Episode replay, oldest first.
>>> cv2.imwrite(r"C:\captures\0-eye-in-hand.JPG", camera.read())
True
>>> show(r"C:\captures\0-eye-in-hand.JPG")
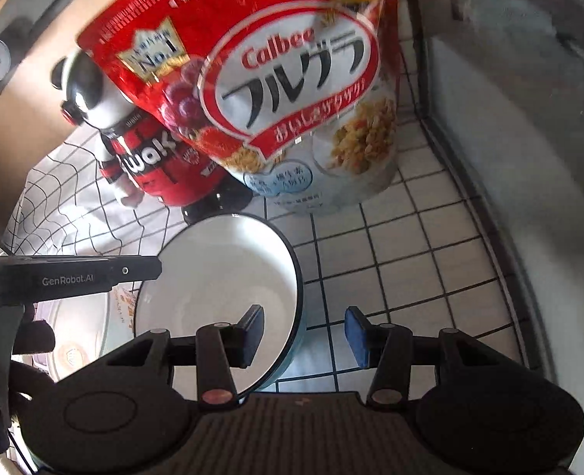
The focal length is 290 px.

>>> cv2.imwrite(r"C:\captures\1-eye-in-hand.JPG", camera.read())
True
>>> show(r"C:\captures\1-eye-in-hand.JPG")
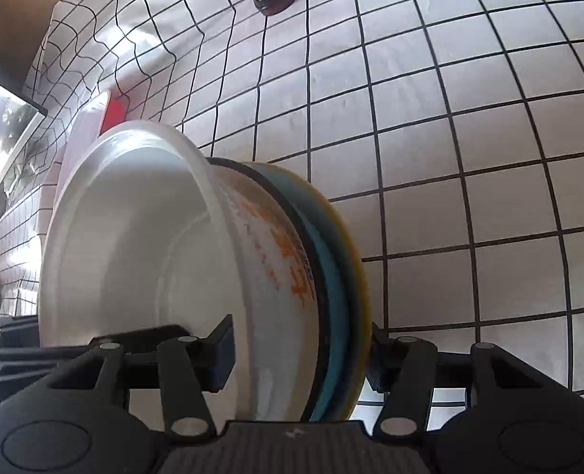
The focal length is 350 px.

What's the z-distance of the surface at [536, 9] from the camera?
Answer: 15.8 centimeters.
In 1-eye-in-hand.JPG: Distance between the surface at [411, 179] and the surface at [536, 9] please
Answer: 15.8 centimeters.
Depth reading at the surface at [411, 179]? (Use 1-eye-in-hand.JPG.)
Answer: 18.8 centimeters.
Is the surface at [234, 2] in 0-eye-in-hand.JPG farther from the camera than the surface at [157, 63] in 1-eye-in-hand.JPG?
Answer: No.
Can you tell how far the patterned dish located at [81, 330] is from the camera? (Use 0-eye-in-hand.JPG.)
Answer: 27.0 centimeters.
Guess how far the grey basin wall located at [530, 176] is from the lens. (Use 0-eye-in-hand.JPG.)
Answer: 11.5 centimeters.
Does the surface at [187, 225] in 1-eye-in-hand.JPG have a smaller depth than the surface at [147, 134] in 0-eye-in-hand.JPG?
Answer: Yes.
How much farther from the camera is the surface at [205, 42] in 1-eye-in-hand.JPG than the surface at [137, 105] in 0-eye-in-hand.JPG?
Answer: 17.0 centimeters.
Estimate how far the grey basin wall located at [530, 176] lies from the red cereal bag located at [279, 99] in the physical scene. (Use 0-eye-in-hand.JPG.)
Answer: 16.7 centimeters.
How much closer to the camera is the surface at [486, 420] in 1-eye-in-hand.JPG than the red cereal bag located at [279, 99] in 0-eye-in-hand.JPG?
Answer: 13.4 centimeters.
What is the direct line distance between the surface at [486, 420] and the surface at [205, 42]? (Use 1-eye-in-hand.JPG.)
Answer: 42.2 centimeters.
